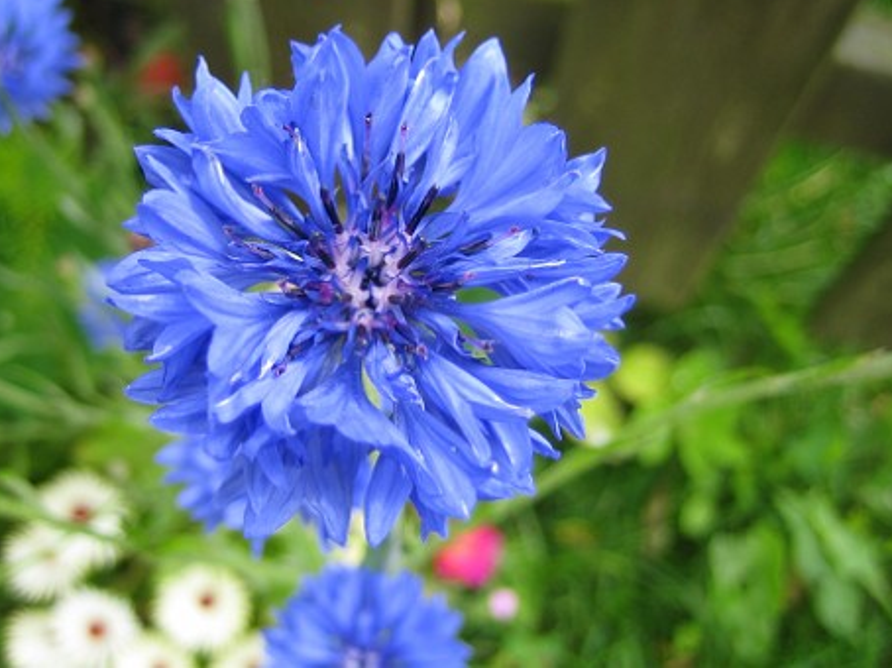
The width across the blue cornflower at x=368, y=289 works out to 4.6 centimetres.
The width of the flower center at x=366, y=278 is 1.2 centimetres.
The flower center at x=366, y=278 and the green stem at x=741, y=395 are 4.5 centimetres apart.
